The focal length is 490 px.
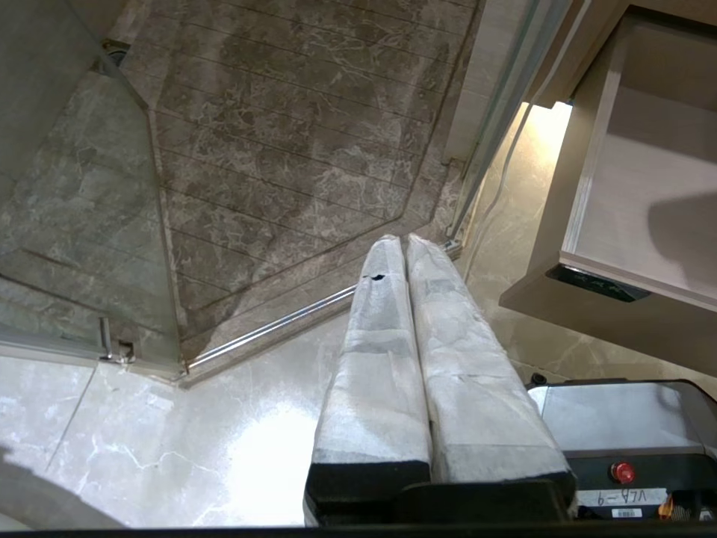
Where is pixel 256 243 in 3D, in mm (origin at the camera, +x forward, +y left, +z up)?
(893, 187, 47)

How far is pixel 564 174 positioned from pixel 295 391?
54.0 centimetres

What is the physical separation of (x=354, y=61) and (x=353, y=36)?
2.65 inches

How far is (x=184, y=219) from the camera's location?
908mm

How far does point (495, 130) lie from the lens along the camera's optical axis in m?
0.73

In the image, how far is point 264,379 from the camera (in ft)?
2.73

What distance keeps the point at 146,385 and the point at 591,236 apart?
2.442 feet

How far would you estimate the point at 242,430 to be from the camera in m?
0.81

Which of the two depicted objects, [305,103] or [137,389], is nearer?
[137,389]

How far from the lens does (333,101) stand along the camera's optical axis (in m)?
0.99

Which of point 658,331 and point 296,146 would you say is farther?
point 296,146

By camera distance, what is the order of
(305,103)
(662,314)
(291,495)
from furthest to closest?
(305,103), (291,495), (662,314)

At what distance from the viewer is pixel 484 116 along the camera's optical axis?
765 millimetres

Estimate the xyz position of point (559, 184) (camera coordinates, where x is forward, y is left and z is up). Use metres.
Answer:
(0.623, -0.262, 0.109)

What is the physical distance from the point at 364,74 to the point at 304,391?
651mm

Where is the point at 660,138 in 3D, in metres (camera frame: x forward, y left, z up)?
(0.689, -0.436, 0.188)

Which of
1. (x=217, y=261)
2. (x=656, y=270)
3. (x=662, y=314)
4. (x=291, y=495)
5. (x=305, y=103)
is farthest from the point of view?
(x=305, y=103)

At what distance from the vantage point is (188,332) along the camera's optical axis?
841 mm

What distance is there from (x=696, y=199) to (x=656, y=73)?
18.4cm

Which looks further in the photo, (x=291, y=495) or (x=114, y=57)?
(x=114, y=57)

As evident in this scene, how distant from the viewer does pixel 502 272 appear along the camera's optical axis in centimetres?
89.7

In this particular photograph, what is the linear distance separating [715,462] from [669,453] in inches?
2.42

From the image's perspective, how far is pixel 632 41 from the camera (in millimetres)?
621
